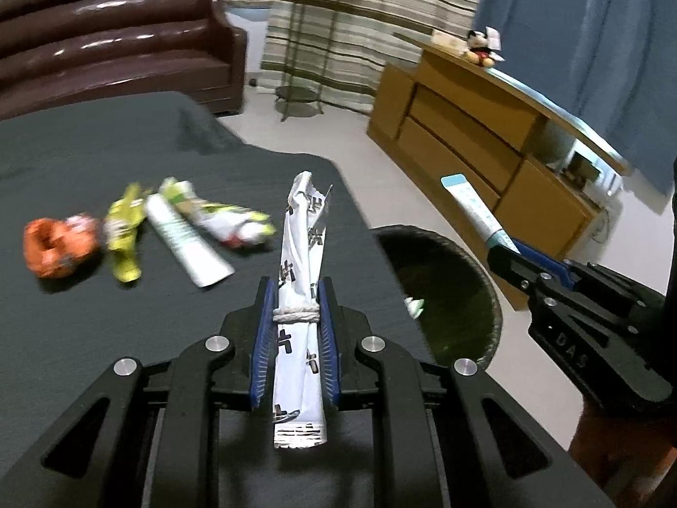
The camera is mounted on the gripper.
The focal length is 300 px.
### Swinging the camera to the left, is the white packet @ (189, 244) lost from view later or earlier than the middle of the current shot?
A. later B. earlier
A

### Of the two sideways gaps around the bin @ (468, 269), is the gap to the left border the smaller one?
A. no B. yes
A

